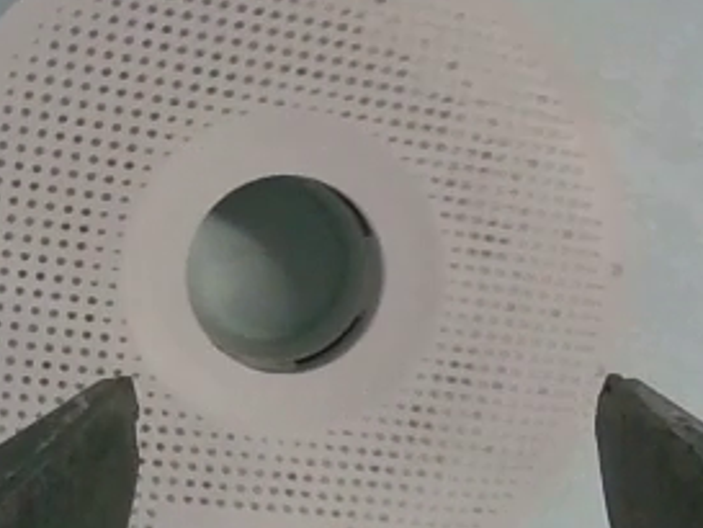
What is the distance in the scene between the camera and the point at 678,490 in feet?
0.361

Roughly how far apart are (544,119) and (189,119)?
10.0cm

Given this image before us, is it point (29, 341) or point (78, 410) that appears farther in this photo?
point (29, 341)

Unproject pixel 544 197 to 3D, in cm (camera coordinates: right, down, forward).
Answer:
(5.6, -1.9, 29.0)

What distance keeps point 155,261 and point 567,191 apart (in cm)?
11.9

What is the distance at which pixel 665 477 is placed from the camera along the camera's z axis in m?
0.115

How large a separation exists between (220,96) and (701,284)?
0.201 metres

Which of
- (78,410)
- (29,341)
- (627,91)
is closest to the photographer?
(78,410)

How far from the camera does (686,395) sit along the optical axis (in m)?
0.373

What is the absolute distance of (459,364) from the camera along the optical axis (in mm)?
287

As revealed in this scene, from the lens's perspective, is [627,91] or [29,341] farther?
[627,91]

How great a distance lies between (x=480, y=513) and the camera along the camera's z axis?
0.954 ft

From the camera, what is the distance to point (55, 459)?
0.112 meters

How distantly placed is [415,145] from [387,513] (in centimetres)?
10.4

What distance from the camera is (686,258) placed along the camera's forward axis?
37.0cm

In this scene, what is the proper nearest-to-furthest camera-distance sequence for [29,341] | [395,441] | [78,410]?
1. [78,410]
2. [29,341]
3. [395,441]

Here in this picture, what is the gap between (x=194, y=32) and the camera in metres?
0.268

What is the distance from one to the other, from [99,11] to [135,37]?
0.036 ft

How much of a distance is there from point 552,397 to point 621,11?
0.151m

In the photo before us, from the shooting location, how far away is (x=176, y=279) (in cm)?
27.1

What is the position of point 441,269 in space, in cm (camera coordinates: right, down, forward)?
(2.6, 0.2, 28.5)

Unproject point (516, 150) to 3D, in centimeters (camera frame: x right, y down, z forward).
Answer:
(4.7, -3.2, 28.7)

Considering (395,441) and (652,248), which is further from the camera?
(652,248)
